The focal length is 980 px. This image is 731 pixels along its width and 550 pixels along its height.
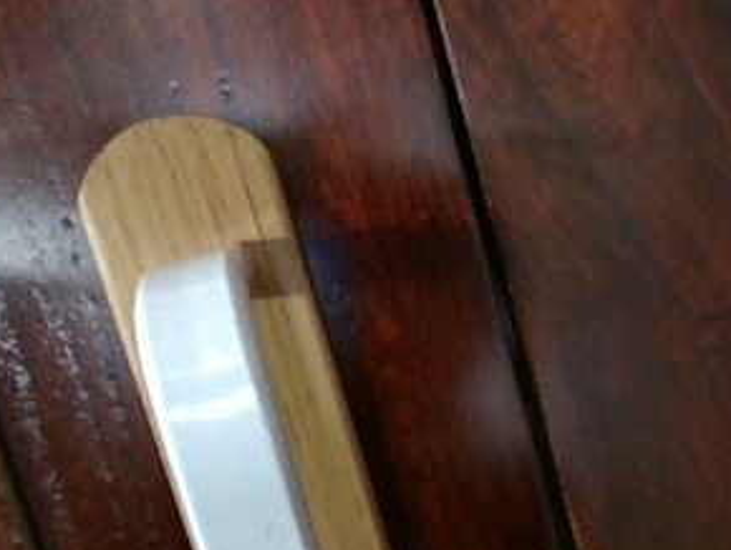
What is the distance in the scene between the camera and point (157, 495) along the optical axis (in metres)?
0.152

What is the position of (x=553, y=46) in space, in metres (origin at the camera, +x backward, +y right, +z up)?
(-0.148, 0.028, 0.033)

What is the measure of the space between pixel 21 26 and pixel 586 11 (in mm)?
83

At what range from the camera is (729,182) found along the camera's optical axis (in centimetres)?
15.0

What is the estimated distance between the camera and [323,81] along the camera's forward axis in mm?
148

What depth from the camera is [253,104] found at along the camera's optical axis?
0.148 metres

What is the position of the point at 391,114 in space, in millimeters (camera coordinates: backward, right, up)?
(-148, 4, 23)

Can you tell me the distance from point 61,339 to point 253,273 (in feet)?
0.106

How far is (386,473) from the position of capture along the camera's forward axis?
152 mm

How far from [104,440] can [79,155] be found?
1.72 inches

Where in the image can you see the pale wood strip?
[318, 490]

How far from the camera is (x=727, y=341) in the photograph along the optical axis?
0.497ft

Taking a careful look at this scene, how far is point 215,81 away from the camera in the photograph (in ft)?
0.485

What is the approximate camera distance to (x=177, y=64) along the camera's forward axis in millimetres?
148

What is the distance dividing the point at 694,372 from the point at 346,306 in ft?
0.182
